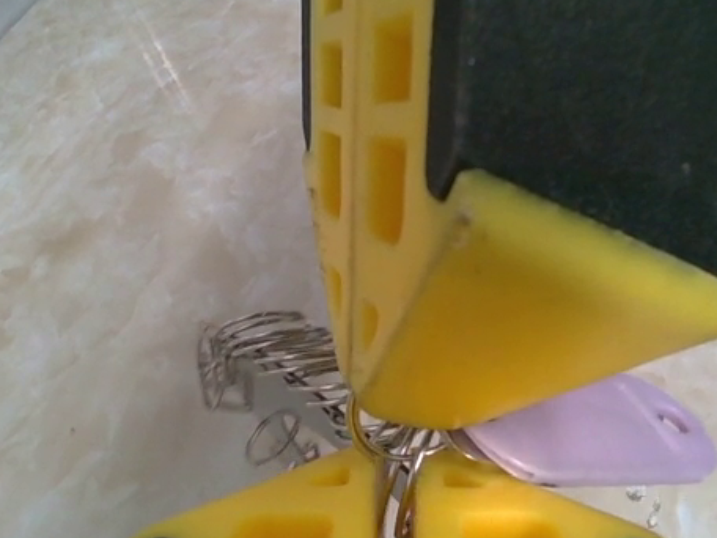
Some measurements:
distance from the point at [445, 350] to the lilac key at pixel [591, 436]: 45 mm
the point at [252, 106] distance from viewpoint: 432 mm
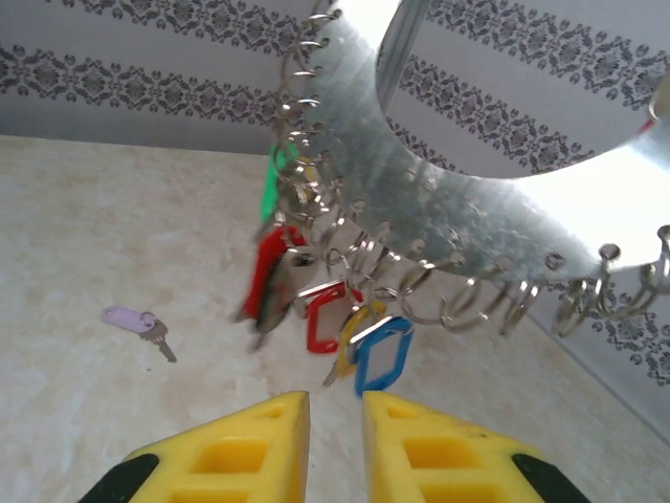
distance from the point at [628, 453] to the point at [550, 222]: 511 mm
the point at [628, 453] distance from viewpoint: 460 mm
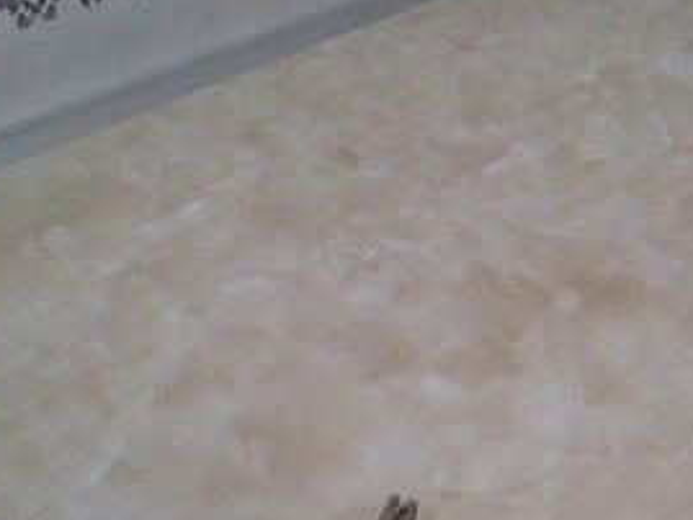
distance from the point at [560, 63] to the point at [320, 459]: 317 mm
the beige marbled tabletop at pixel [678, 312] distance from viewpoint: 447 mm
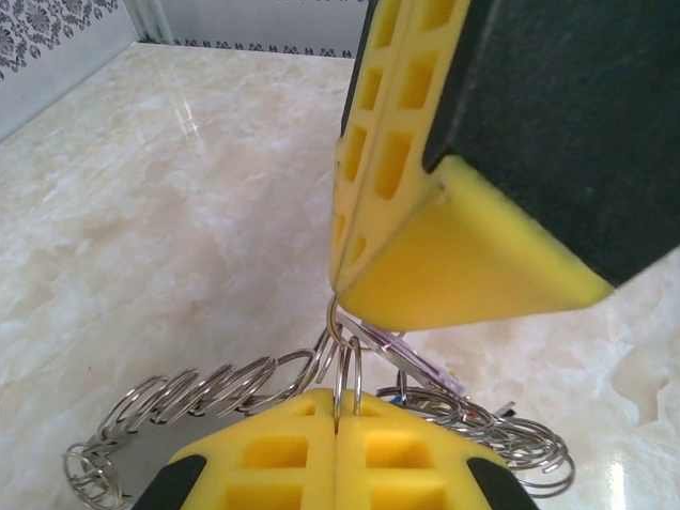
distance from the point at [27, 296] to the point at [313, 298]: 227 mm
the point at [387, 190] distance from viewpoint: 65 mm
